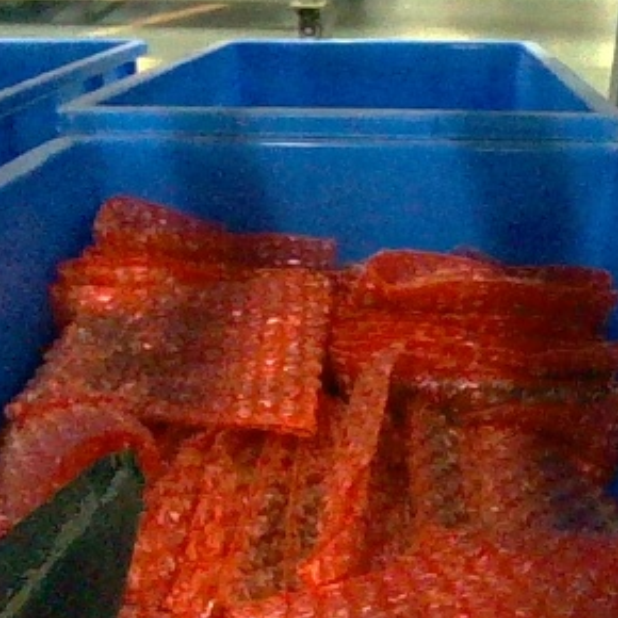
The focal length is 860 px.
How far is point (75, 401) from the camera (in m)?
0.37
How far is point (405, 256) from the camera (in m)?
0.44
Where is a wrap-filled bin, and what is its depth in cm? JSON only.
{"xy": [267, 86], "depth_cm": 95.7}
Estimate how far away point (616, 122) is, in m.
0.52
